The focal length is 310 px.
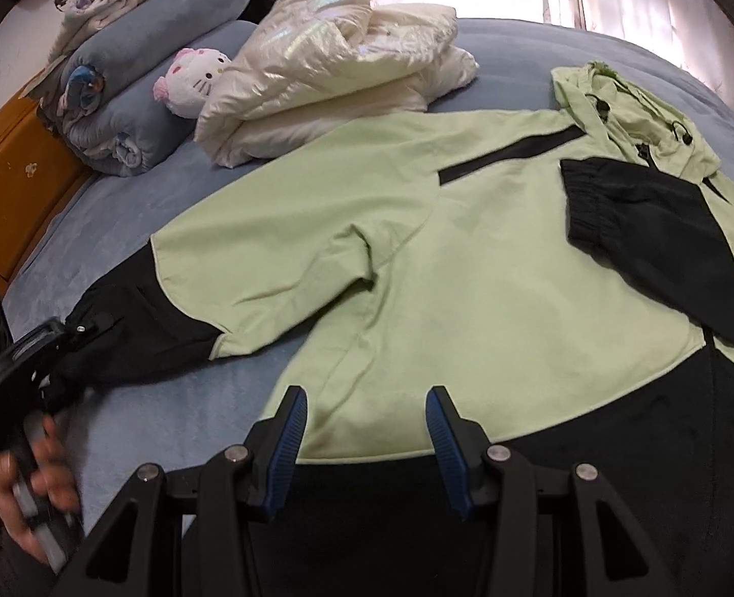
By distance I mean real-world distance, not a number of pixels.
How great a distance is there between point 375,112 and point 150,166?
1.745 ft

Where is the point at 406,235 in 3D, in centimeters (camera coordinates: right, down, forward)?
(2.5, -4.0, 19.3)

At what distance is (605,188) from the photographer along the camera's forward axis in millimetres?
194

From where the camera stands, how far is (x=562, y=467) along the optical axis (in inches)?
4.38

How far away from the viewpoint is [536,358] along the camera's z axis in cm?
14.7

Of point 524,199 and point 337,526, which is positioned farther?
point 524,199

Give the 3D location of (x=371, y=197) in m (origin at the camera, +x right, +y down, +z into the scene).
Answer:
(0.004, -0.075, 0.224)

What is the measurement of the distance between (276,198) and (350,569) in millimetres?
271

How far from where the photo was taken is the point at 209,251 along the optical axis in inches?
9.87

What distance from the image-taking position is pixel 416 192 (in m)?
0.225

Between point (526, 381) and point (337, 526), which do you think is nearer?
point (337, 526)

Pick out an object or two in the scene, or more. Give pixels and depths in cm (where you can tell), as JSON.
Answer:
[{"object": "orange headboard", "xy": [4, 186]}, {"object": "blue bed", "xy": [172, 400], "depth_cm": 18.5}, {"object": "cream puffer jacket", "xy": [345, 64], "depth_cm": 21.4}]

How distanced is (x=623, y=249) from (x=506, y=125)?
187 mm

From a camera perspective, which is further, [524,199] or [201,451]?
[524,199]

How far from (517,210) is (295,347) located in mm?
185

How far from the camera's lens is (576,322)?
15.2cm

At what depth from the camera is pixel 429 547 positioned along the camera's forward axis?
10.5cm

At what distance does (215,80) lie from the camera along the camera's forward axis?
0.430 metres
